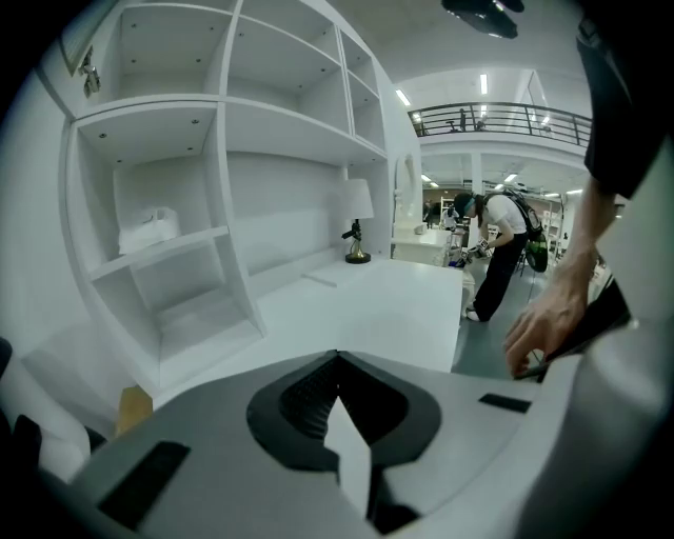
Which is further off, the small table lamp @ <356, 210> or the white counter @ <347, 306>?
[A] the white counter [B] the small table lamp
[B] the small table lamp
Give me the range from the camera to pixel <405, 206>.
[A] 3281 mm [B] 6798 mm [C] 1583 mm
[C] 1583 mm
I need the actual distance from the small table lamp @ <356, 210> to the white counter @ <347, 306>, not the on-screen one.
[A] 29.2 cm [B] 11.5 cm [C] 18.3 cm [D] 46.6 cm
[D] 46.6 cm
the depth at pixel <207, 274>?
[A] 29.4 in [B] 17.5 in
[B] 17.5 in
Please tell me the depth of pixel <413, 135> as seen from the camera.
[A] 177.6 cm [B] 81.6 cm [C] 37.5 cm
[A] 177.6 cm
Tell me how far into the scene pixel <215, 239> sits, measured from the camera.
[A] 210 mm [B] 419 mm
[B] 419 mm
